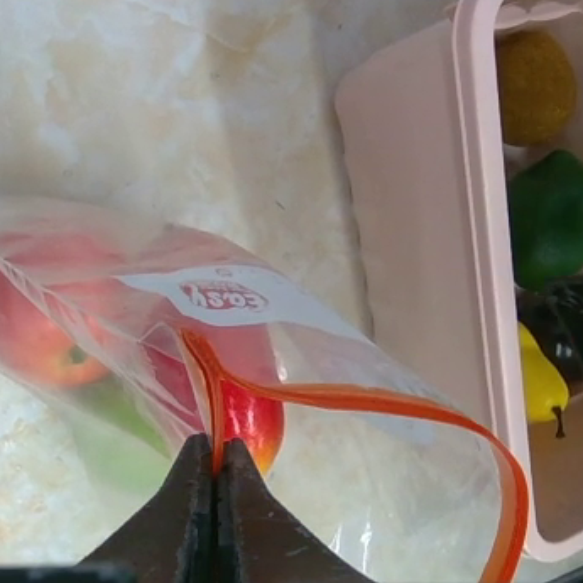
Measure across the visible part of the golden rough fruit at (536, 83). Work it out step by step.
Physical size ≈ 6.7 cm
Edge pixels: (532, 30), (542, 143)
Size in pixels = √((542 − 532)² + (143 − 30)²) = 113 px
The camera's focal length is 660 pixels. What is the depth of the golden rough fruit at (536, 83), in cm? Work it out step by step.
Distance = focal length × physical size / size in pixels = 660 × 6.7 / 113 = 39.1 cm
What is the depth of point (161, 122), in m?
0.362
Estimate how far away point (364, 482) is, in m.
0.473
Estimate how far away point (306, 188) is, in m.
0.405
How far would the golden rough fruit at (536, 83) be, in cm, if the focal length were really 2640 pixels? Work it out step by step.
Distance = focal length × physical size / size in pixels = 2640 × 6.7 / 113 = 156.5 cm
